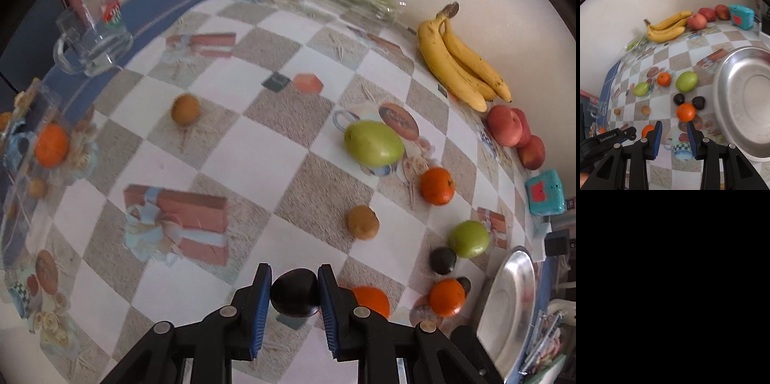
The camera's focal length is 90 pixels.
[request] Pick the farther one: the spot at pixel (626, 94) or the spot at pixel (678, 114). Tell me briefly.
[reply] Looks like the spot at pixel (626, 94).
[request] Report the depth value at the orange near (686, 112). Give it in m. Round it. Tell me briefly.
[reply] Around 0.16m.
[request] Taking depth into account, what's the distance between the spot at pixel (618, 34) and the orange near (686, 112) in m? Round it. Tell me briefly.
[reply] About 0.58m apart.
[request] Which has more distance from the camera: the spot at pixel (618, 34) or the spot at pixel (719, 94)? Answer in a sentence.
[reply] The spot at pixel (618, 34) is the farther one.
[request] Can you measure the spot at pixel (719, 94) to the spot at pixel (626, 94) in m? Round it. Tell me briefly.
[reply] About 0.32m, straight-line.
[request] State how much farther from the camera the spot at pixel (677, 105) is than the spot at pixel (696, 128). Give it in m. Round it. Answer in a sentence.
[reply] The spot at pixel (677, 105) is 0.04m farther back.
